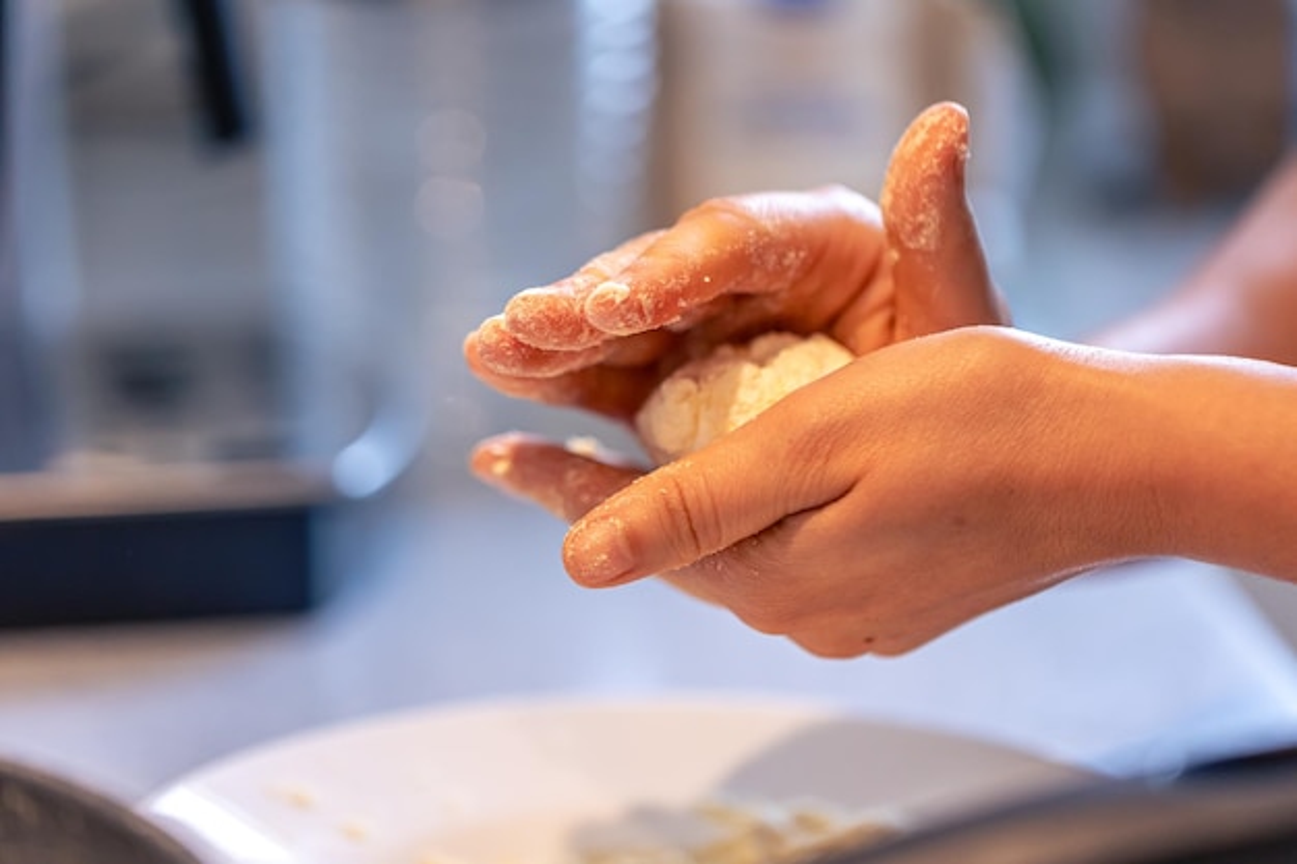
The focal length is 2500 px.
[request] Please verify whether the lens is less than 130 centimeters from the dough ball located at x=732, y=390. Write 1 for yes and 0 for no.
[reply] 1
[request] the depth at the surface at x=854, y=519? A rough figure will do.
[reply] 52 centimeters
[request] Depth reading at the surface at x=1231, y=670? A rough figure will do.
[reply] 73 centimeters
